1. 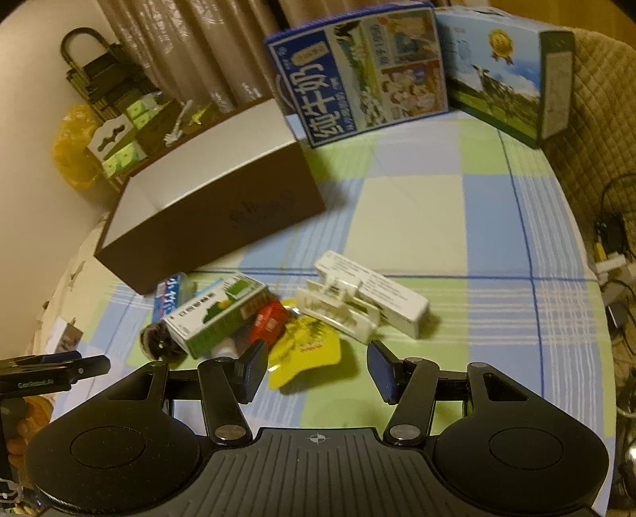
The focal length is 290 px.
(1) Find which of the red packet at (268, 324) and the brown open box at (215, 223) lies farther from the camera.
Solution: the brown open box
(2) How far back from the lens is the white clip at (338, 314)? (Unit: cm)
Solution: 28.4 centimeters
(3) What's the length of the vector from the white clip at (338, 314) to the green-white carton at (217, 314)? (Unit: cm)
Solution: 12.4 centimeters
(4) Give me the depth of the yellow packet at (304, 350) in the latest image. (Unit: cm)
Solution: 26.6 centimeters
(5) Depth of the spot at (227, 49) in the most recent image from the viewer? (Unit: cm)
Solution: 123.8 centimeters
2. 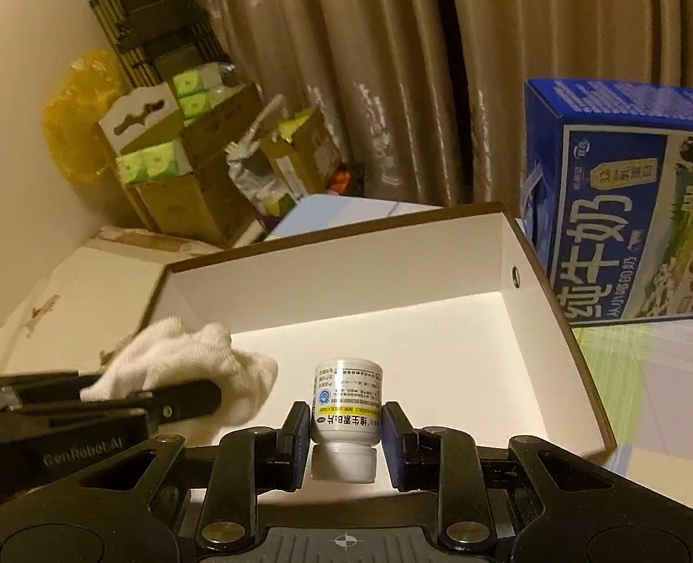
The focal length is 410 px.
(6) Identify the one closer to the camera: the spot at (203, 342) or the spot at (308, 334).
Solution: the spot at (203, 342)
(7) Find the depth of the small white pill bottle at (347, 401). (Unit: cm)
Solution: 13.0 centimeters
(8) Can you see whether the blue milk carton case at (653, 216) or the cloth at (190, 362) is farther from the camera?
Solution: the blue milk carton case
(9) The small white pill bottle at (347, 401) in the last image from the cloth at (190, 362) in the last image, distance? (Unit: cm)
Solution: 9.7 centimeters
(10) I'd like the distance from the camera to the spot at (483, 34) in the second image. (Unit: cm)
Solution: 107.2 centimeters
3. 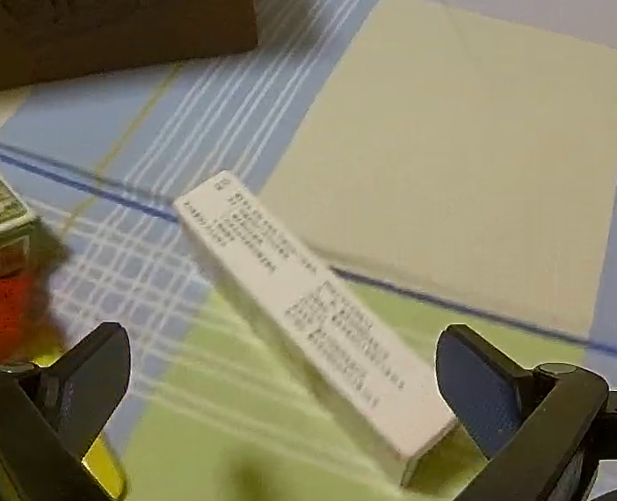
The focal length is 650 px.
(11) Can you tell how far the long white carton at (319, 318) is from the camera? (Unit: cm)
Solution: 20.7 centimeters
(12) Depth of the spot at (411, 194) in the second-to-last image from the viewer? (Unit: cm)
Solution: 168.8 centimeters
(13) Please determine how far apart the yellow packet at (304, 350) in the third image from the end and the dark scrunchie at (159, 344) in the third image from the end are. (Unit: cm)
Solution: 18.7 centimeters
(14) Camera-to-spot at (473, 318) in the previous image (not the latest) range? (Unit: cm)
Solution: 41.2 centimeters
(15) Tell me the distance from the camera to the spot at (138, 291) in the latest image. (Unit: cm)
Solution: 25.9 centimeters
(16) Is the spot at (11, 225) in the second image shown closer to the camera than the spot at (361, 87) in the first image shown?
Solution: no
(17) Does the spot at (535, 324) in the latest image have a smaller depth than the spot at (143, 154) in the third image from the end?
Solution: yes
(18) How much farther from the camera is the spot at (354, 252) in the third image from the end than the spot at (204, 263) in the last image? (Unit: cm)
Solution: 10.6 centimeters
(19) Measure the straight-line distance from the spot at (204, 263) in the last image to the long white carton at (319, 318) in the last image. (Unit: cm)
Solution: 6.0 centimeters
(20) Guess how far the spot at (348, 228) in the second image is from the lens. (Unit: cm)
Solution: 37.7 centimeters
